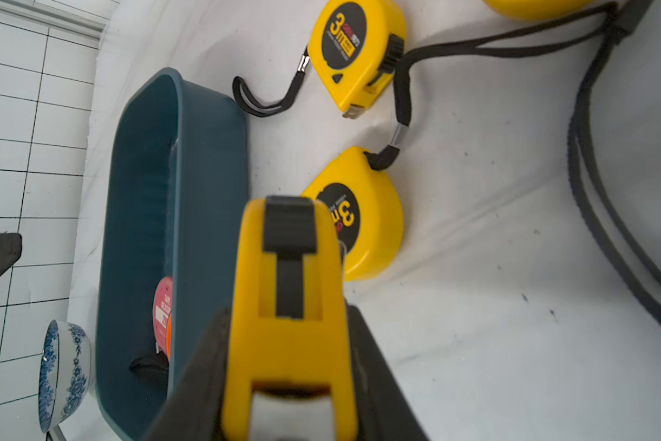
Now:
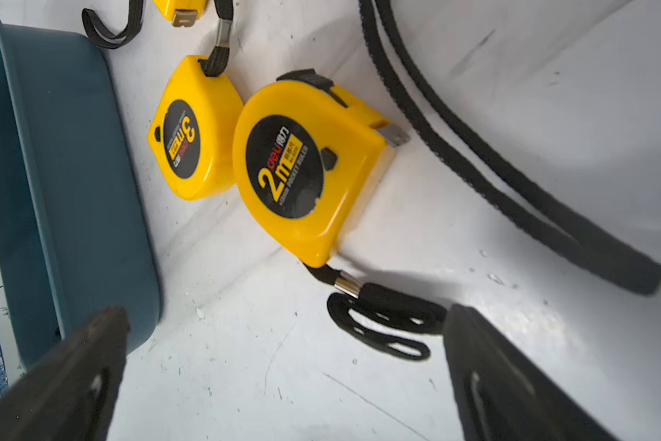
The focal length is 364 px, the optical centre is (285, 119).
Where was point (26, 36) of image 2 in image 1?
[195, 91]
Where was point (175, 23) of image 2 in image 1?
[345, 114]
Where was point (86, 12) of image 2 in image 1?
[237, 79]
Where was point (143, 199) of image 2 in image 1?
hidden
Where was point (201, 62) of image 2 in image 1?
[367, 155]
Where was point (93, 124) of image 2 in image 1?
[229, 179]
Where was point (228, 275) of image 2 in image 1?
hidden
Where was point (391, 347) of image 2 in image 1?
out of view
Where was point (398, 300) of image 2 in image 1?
out of view
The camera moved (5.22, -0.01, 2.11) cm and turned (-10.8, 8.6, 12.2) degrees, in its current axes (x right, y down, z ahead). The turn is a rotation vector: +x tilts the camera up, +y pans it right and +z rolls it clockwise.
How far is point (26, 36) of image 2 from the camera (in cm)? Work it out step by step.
Match in image 1: (195, 91)
Lens distortion: small
Without the rotation = (195, 91) rotated by (10.8, -8.6, -12.2) degrees = (119, 45)
Disparity in x = 119 - 26 = 93 px
Pixels from centre = 119 - 285 = -166 px
Depth = (focal length * move right - pixels from centre * move ahead) / disparity = (364 * 5.22 - (-166) * 2.11) / 93 = (1900.08 - (-350.26)) / 93 = 2250.34 / 93 = 24.2 cm
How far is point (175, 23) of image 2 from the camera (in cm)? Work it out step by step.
Match in image 1: (345, 114)
Lens distortion: small, but non-square pixels can throw off triangulation
Depth ~ 17.9 cm
